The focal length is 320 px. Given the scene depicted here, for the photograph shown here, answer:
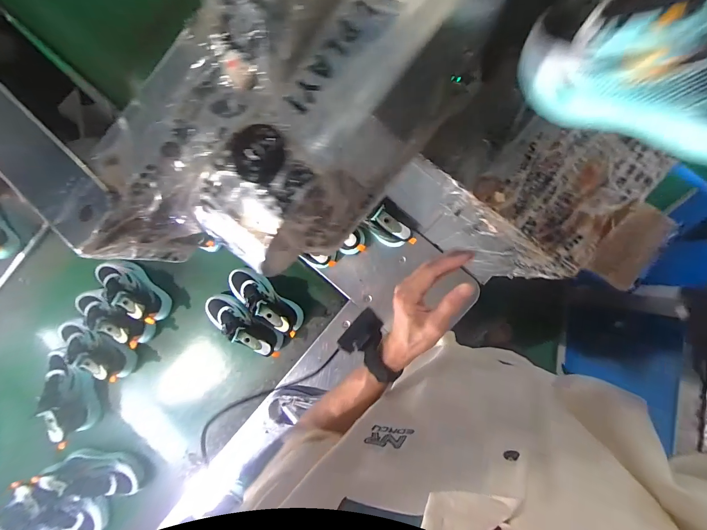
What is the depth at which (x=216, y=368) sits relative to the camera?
926mm

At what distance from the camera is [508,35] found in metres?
0.363

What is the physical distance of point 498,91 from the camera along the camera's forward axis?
0.389 m

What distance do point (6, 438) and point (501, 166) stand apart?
1.546 m

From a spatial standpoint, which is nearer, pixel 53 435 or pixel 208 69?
pixel 208 69

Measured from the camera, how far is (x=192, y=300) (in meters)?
0.894

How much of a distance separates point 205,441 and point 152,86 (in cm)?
94.9

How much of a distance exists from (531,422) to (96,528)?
3.931ft

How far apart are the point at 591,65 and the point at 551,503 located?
0.330 m

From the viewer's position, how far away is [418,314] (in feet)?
1.214

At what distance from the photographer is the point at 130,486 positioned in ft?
2.819

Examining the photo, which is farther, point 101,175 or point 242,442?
point 242,442

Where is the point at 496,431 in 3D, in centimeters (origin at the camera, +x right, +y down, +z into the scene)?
(12.2, 14.2, 27.2)

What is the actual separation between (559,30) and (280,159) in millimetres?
290

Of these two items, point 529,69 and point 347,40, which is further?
point 529,69

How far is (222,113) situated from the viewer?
18.5 cm

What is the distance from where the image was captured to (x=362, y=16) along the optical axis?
177mm

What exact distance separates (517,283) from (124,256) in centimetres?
144.2

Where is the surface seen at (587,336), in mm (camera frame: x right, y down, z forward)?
(838, 255, 1142)

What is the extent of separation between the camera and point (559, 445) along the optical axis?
24.8cm

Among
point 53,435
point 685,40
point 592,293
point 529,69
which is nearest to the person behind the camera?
point 685,40

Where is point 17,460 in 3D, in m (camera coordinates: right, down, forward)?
(-1.073, 0.623, 1.017)

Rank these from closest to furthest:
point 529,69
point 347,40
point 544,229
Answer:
point 347,40 → point 529,69 → point 544,229
